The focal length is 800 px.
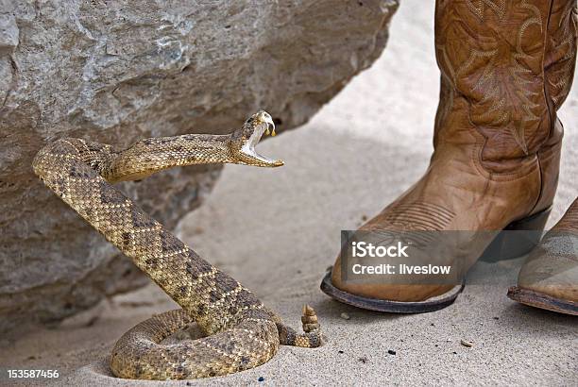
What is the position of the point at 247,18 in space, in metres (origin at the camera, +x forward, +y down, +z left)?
(3.54, -0.77, 0.18)

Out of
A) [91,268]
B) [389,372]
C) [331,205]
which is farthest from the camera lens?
[331,205]

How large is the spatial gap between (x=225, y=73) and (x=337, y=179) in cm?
251

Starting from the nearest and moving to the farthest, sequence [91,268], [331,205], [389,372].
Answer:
[389,372]
[91,268]
[331,205]

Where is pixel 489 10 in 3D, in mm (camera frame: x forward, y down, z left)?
(3320, -758, -832)

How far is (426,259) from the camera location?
3.40 m

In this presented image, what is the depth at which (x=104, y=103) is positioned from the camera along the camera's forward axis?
3316mm

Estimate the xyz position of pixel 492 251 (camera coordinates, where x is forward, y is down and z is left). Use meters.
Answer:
(3.80, 0.28, -0.97)

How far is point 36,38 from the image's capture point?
2.90 metres

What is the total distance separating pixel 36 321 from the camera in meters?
4.64

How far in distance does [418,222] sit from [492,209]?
356 mm

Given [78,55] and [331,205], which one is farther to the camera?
[331,205]

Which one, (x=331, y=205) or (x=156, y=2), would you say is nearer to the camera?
(x=156, y=2)

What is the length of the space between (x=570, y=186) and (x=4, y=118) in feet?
10.6

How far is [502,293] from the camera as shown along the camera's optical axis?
3.45 metres

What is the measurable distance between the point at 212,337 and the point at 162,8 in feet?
4.38

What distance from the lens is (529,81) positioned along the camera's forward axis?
11.3 ft

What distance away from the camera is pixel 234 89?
399 centimetres

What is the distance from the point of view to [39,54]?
2936 mm

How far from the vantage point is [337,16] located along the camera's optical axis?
4.02 m

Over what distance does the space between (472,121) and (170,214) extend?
206cm

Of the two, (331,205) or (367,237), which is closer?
(367,237)

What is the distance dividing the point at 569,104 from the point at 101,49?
179 inches
